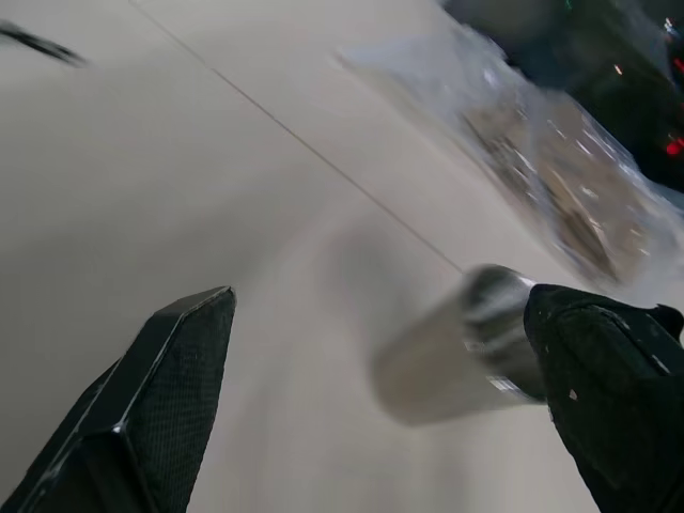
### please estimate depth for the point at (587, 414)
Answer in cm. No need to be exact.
~7 cm

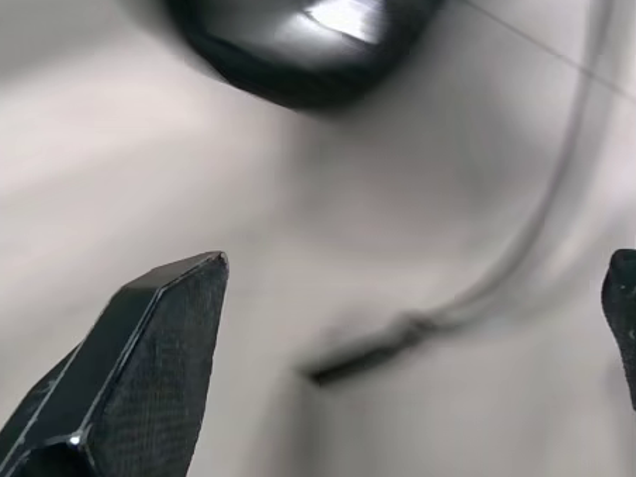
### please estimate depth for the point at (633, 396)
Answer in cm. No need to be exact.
~9 cm

